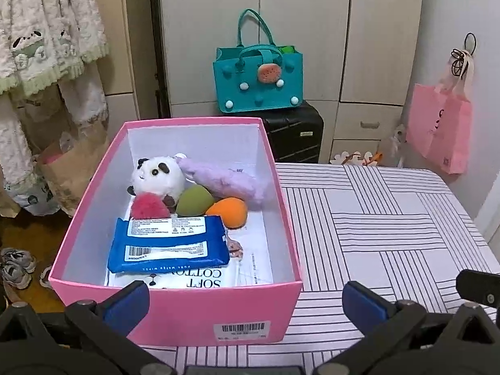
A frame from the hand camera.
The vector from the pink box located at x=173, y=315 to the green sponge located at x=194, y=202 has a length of 200 mm.
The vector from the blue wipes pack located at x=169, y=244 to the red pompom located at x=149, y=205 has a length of 67 mm.
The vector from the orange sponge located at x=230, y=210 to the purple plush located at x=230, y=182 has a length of 37 mm.
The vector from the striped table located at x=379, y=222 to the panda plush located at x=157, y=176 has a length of 331 mm.
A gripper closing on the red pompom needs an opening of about 45 mm.
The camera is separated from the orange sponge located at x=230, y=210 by 394 mm.
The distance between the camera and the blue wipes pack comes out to 332 mm.
